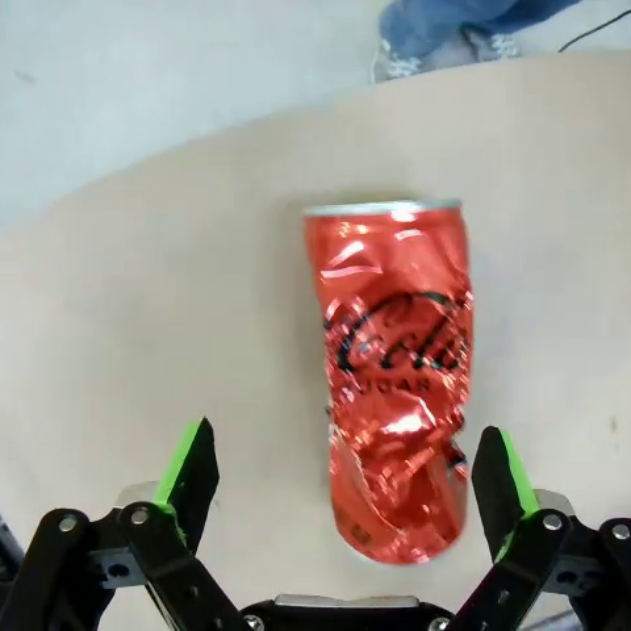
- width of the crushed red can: 4 centimeters
